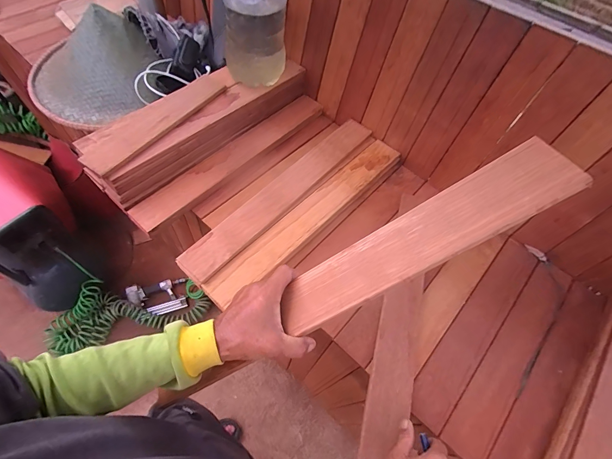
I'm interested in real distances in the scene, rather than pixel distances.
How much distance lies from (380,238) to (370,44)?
49.8 cm

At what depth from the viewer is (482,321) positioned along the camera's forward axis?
58.1 cm

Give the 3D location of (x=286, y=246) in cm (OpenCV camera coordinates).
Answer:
(-3.8, 3.2, 59.0)

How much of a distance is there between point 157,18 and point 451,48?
67.3 cm

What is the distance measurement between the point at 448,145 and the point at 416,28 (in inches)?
8.79

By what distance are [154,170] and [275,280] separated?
1.321 ft

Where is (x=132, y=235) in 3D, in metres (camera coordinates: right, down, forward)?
(-0.839, 0.033, 1.504)

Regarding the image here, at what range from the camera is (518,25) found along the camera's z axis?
1.699ft

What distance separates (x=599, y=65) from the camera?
0.487 meters

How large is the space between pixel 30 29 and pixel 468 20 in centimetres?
116.9

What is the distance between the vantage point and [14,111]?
1551 millimetres

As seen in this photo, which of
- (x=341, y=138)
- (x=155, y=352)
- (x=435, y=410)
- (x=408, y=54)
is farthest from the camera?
(x=341, y=138)

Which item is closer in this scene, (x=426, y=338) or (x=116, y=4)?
(x=426, y=338)

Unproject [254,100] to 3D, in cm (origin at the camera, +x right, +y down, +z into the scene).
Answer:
(-11.5, -28.2, 71.4)

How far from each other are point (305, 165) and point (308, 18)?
329 mm

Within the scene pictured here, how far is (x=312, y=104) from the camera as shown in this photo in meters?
0.801

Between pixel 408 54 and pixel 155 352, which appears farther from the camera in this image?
pixel 408 54

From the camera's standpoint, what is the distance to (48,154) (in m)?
1.579

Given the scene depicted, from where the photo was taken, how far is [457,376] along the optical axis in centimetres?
52.7

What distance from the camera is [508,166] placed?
31.8 centimetres

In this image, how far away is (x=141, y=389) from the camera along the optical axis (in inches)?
12.63

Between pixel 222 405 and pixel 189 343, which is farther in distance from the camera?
pixel 222 405

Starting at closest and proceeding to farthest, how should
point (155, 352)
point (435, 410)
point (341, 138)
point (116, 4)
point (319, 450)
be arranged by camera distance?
point (155, 352) → point (435, 410) → point (341, 138) → point (116, 4) → point (319, 450)
